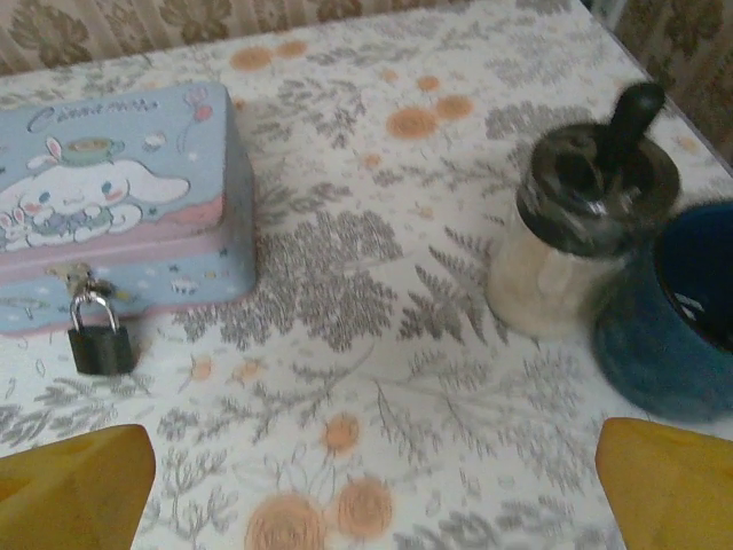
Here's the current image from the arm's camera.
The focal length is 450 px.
- Say the depth of the light blue cartoon tin @ (x=115, y=206). (in cm)
= 24.0
- What's the z-distance of the surface at (x=499, y=32) from the camera? (in cm)
= 43.5
- how far is the blue cup @ (x=676, y=321) from the padlock @ (x=101, y=344) in real life
(in cm)
= 28.9
- Quick check: how far is the dark-lidded jar @ (x=584, y=241) from the light blue cartoon tin @ (x=115, y=206)? (in cm)
= 23.5
- The dark-lidded jar @ (x=584, y=241) nearer to the lens than the padlock @ (x=101, y=344)?
= yes
- whats closer to the camera the surface at (x=458, y=376) or the blue cup @ (x=676, y=321)
= blue cup @ (x=676, y=321)
- How far off is the surface at (x=363, y=466) from whoever took this picture? (in cm)
= 23.5
- How far apart, point to point, are the surface at (x=363, y=466) and the surface at (x=76, y=499)? (in cm)
= 18.2
